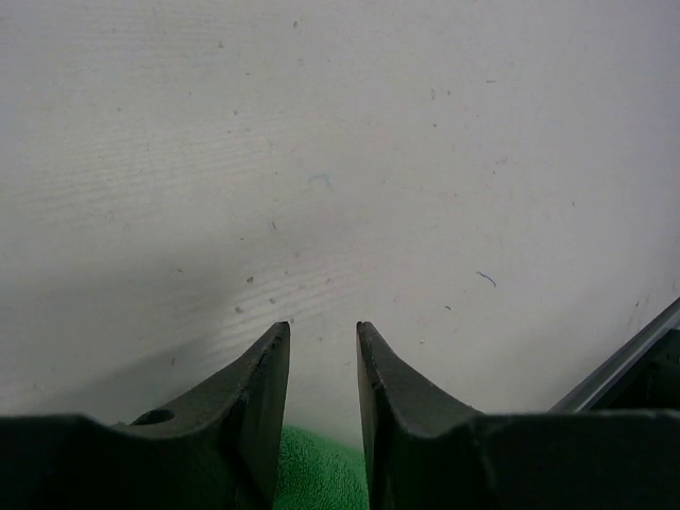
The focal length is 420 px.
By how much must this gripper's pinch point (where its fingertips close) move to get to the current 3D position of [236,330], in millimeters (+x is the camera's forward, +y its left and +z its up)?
(50, 45, -10)

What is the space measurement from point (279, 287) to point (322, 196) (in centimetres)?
5.4

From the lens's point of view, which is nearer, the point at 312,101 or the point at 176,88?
the point at 176,88

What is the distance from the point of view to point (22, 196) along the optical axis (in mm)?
152

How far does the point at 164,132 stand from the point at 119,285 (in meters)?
0.068

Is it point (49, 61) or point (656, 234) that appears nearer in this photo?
point (49, 61)

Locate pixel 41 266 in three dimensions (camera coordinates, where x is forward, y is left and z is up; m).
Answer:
(0.156, 0.116, -0.003)

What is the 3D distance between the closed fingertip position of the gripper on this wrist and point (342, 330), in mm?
86

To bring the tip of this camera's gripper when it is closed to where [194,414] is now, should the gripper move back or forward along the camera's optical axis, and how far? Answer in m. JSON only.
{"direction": "back", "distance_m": 0.077}

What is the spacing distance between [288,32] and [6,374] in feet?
0.639

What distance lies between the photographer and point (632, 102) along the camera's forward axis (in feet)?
1.421

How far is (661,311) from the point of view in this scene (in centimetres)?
48.3

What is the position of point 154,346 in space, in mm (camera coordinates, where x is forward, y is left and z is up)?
(178, 83, -38)

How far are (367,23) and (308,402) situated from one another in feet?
0.711

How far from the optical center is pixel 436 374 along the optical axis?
0.274m

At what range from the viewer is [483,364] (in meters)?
0.302

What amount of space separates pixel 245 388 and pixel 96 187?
12.5cm

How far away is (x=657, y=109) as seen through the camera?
46.7 centimetres

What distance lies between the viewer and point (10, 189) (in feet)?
0.493

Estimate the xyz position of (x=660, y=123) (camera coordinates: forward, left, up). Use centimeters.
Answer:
(47.3, -36.2, 15.6)

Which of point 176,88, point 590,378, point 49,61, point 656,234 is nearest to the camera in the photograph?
point 49,61

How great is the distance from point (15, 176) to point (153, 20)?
0.282ft

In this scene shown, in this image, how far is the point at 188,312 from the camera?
186 millimetres

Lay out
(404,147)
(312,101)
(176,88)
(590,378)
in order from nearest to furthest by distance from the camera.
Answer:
(176,88), (312,101), (404,147), (590,378)

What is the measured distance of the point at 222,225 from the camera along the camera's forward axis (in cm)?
19.4

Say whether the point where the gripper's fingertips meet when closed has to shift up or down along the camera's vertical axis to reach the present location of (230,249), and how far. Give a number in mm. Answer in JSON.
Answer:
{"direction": "up", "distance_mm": 29}

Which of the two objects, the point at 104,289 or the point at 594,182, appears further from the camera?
the point at 594,182
